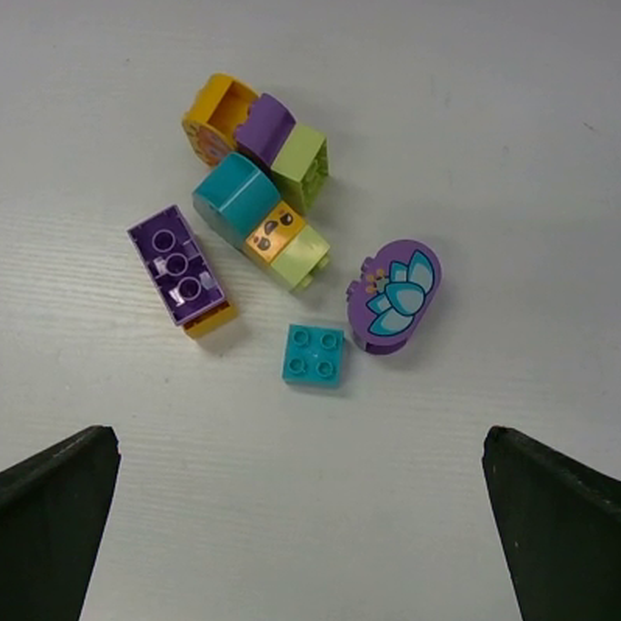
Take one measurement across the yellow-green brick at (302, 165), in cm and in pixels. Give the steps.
True size ≈ 4.2 cm
Opposite edges: (284, 198), (321, 132)
Size in the image = √((321 - 284)² + (198 - 132)²) = 76 px
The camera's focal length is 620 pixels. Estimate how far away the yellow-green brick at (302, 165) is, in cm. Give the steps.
Depth = focal length · true size / size in the image = 620 · 4.2 / 76 = 34.3 cm
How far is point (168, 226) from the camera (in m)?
0.35
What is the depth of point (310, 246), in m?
0.34
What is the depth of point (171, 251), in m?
0.34
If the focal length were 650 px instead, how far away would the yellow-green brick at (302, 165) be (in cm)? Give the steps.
Depth = focal length · true size / size in the image = 650 · 4.2 / 76 = 35.9 cm
